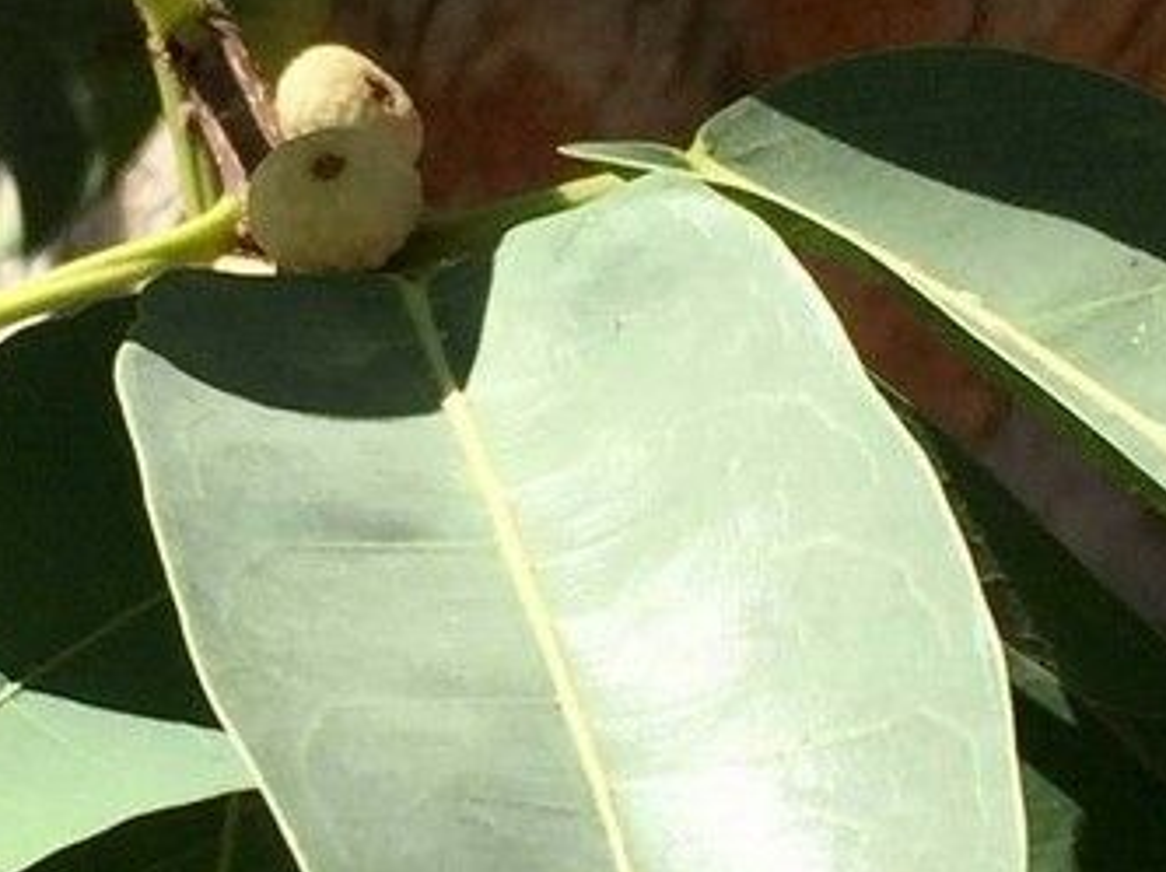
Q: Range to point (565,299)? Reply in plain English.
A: The camera is 29.9 cm from point (565,299).
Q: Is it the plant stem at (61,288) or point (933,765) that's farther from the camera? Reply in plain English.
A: The plant stem at (61,288) is further away.
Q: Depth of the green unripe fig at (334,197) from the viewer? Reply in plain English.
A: About 30.9 cm.
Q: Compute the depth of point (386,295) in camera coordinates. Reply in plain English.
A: Point (386,295) sits about 30.4 cm away.
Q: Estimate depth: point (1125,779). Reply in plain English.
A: Looks like 33.5 cm.
